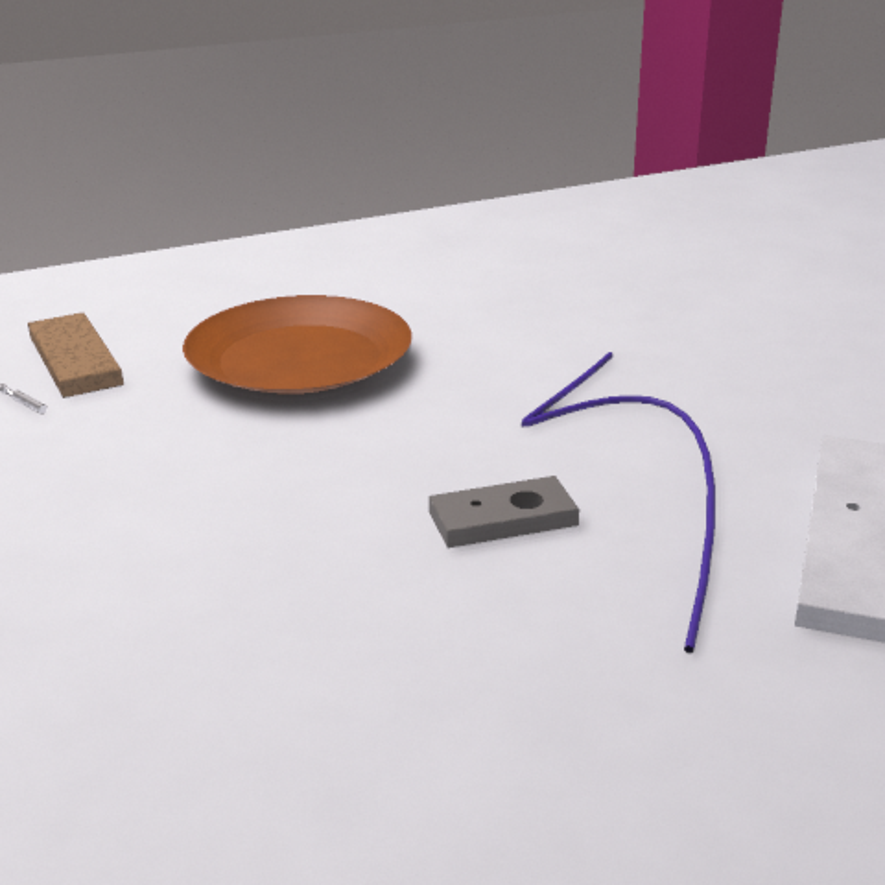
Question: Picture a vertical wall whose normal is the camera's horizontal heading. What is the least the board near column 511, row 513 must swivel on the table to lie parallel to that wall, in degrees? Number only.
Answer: 16

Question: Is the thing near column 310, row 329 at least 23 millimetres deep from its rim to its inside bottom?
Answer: no

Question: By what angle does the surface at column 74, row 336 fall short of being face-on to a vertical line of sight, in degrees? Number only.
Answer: 0

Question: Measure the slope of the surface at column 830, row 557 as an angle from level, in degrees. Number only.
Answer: 0

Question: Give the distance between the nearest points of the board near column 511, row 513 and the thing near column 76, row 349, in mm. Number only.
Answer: 224

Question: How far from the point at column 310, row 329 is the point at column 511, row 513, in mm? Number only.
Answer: 251

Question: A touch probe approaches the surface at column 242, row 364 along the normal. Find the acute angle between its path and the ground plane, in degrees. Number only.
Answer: 90

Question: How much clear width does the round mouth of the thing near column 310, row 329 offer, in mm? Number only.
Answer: 130

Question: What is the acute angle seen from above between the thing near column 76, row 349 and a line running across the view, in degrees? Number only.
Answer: 63

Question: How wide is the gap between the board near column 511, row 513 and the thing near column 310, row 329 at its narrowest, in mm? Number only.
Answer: 118

